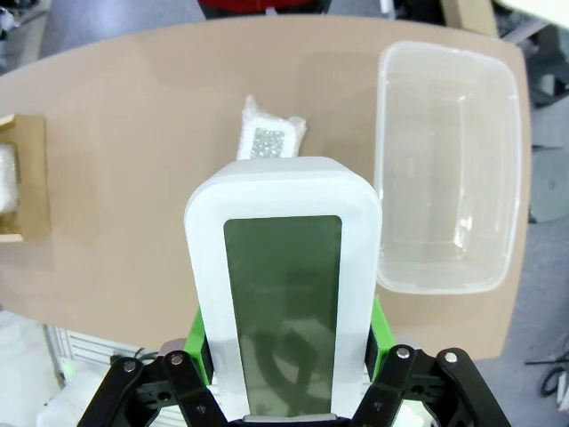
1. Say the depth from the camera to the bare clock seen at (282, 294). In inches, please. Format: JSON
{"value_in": 4.2}
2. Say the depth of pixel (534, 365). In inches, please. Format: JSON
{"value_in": 55.5}
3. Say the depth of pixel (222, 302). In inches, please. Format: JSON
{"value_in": 4.2}
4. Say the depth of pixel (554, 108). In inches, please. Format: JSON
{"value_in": 46.4}
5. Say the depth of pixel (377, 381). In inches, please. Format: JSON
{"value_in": 3.5}
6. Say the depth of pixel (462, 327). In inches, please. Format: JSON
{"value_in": 19.9}
